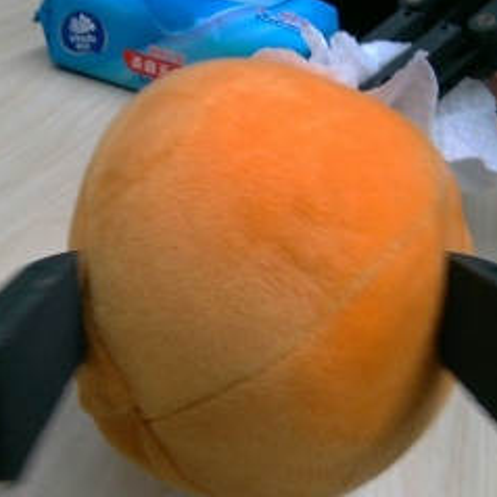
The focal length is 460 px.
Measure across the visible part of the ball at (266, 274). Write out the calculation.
Real span ≈ 6.8 cm
Opposite edges: (84, 274), (443, 274)
Span in the image = 443 - 84 = 359 px
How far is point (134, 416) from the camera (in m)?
0.081
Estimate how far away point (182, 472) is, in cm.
8.2
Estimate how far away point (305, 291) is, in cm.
8.3
